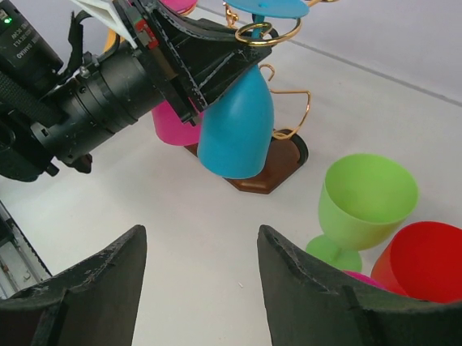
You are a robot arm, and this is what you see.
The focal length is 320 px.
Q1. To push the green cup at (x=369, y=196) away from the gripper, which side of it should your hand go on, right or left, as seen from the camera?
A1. left

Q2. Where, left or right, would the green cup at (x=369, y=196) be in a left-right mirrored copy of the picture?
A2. left

